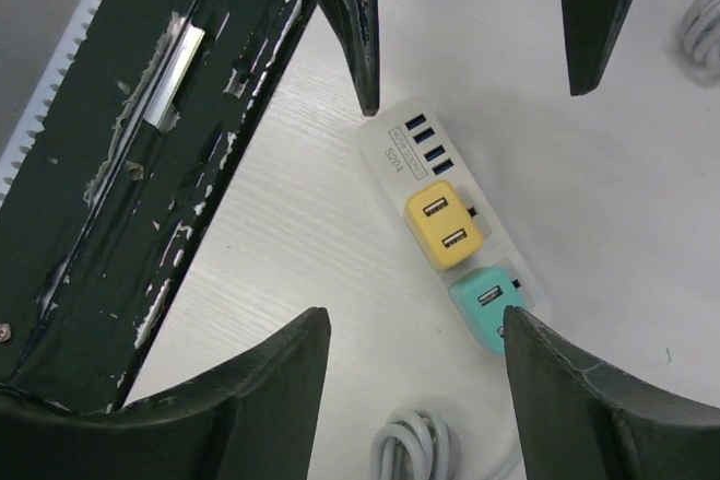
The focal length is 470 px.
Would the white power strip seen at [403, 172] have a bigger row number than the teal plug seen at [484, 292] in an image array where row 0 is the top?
no
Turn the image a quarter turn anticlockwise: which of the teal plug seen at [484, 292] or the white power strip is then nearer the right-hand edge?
the teal plug
